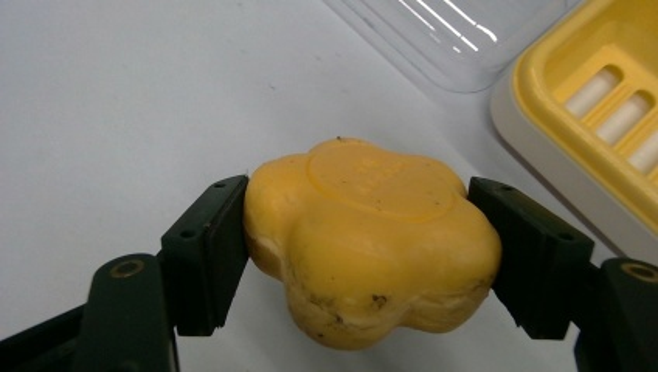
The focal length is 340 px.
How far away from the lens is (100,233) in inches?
5.68

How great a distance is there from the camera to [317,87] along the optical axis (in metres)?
0.16

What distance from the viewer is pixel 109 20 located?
17.3 centimetres

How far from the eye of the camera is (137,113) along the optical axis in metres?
0.16

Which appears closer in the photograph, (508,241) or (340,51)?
(508,241)

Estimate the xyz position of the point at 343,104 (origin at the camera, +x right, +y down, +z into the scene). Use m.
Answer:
(0.008, -0.039, 0.161)

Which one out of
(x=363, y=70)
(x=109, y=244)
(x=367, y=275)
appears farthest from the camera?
(x=363, y=70)

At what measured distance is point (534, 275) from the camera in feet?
0.23

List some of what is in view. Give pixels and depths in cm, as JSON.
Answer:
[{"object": "soap", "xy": [373, 239], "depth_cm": 6.3}]

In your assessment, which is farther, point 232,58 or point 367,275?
point 232,58

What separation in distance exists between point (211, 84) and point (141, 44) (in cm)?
4.4

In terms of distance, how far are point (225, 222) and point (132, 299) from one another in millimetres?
24

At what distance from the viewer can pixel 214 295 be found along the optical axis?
69 mm

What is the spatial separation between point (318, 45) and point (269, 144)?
0.191ft

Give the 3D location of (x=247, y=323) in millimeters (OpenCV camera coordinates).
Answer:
(-32, 55, 135)

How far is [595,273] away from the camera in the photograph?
0.07 m

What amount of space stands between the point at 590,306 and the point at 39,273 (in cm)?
18.7

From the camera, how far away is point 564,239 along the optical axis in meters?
0.07
